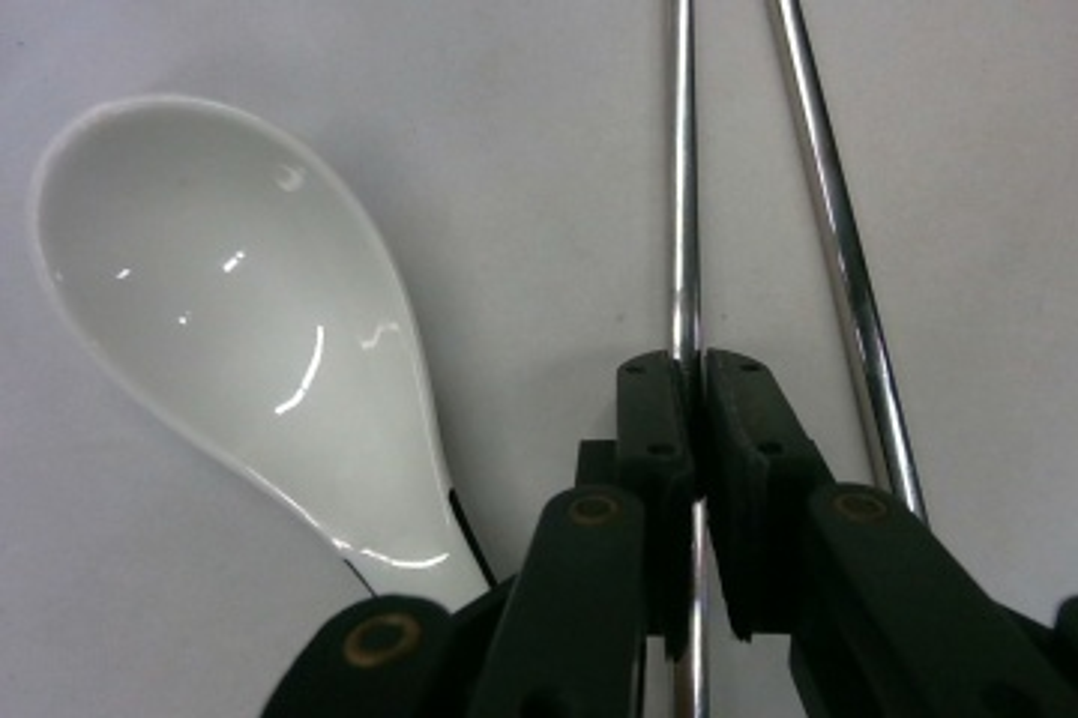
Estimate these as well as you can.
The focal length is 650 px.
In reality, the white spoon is forty-four millimetres wide.
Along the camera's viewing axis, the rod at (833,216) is one hundred fourteen millimetres out.
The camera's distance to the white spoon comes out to one hundred two millimetres.
